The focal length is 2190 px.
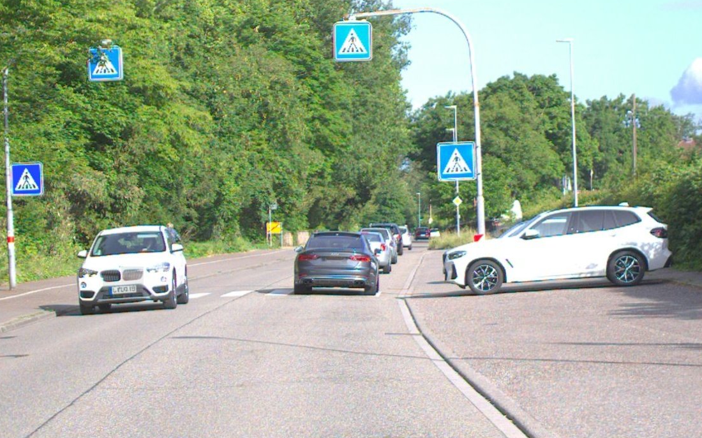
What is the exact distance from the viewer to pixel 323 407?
673 inches

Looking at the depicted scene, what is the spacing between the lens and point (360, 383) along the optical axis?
19.6 m

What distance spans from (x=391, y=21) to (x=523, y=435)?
33.3 metres

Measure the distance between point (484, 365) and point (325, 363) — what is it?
172cm

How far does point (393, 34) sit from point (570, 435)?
33.4 meters

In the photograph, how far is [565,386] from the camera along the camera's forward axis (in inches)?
729

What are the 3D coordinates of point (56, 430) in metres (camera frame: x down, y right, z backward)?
(1.52, -2.13, -15.76)

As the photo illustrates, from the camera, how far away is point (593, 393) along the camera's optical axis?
17.5 m

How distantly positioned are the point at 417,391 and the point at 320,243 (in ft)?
93.8

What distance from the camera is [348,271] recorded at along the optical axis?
47.2m

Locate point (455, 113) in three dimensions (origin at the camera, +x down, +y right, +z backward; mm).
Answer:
(-2265, 2266, -47349)

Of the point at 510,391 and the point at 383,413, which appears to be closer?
the point at 383,413

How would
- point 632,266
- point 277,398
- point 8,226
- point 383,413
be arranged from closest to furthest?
point 383,413
point 277,398
point 632,266
point 8,226

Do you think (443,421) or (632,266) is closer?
(443,421)

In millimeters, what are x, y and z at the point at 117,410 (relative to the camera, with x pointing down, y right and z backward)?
(1510, -1854, -17309)

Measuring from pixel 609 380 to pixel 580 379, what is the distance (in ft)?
1.08

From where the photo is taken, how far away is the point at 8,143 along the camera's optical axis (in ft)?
197

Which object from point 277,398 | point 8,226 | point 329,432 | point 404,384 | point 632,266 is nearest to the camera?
point 329,432

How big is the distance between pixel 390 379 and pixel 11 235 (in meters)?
44.3

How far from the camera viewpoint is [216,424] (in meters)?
15.8

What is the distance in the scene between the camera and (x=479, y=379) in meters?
20.5

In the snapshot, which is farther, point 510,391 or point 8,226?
point 8,226

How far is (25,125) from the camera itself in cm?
6243
